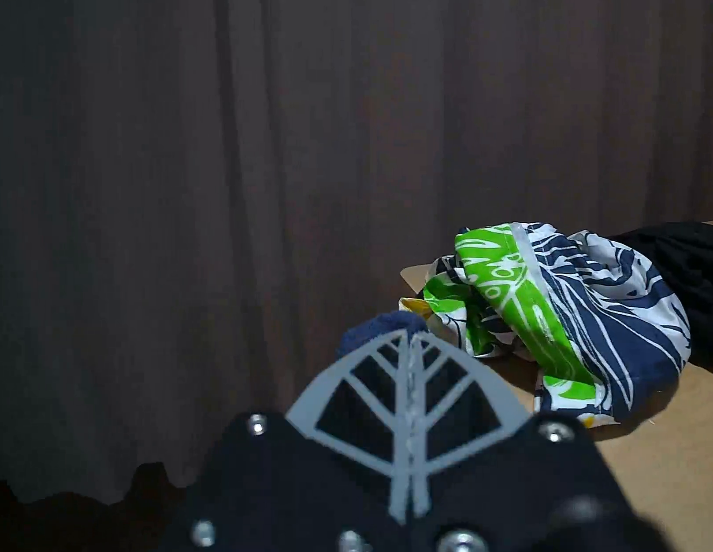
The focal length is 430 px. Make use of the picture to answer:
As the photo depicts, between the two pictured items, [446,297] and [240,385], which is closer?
[446,297]

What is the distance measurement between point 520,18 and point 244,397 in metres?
1.157

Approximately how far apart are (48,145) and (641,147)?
4.798ft

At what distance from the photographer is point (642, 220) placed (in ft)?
3.853

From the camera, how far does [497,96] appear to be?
97.8 centimetres

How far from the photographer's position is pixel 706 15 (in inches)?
37.81

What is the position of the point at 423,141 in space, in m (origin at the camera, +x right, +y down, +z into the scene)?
(0.152, -0.314, 0.973)

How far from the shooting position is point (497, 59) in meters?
0.945

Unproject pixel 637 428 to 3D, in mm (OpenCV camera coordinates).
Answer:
(161, 93, 229)

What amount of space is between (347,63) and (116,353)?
83.0 centimetres

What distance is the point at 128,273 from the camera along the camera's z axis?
943 millimetres

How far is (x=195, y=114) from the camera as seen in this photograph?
839 millimetres

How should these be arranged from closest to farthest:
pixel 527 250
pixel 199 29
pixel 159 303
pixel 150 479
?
pixel 527 250
pixel 199 29
pixel 159 303
pixel 150 479

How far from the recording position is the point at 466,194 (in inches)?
41.45

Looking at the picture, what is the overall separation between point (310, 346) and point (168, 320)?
0.329 meters

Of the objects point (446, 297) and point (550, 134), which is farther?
point (550, 134)

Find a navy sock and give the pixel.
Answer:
(381,327)

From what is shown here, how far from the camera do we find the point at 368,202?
1.007 metres
